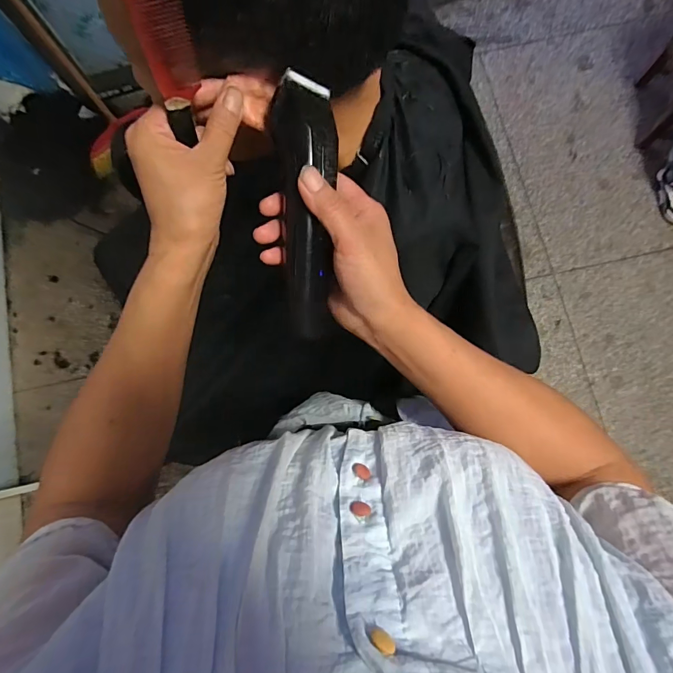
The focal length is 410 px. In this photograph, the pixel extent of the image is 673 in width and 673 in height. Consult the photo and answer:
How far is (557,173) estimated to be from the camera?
1.433 metres

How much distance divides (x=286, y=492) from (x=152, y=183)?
21.2cm

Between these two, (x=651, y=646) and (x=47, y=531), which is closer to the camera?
(x=651, y=646)

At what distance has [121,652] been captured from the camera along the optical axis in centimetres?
16.2

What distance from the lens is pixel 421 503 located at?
0.698ft

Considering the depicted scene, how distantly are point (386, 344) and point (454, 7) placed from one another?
1.853 metres

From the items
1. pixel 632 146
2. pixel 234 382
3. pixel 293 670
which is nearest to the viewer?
pixel 293 670

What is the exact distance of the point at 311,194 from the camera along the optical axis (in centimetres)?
25.6

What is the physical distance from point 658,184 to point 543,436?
1532 mm

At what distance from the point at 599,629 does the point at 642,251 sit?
1.551m

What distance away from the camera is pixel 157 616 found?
0.173 metres

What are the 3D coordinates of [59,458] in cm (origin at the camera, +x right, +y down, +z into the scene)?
(-19.0, 8.4, 27.9)

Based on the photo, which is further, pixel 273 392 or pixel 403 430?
pixel 273 392

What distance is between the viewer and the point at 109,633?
17.0 centimetres

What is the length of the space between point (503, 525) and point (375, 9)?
0.295m

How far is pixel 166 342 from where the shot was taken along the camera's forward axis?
298 millimetres

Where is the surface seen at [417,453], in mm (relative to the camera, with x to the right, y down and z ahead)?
(49, 71, 246)

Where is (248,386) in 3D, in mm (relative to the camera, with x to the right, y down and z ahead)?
(-128, 72, 587)

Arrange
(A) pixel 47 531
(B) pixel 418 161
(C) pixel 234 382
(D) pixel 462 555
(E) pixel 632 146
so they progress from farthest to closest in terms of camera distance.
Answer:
(E) pixel 632 146 > (C) pixel 234 382 > (B) pixel 418 161 > (A) pixel 47 531 > (D) pixel 462 555

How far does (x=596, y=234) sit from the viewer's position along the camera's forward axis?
54.56 inches

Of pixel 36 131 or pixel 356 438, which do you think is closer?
pixel 356 438

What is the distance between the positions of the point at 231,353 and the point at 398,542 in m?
0.424

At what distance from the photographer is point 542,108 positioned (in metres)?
1.485
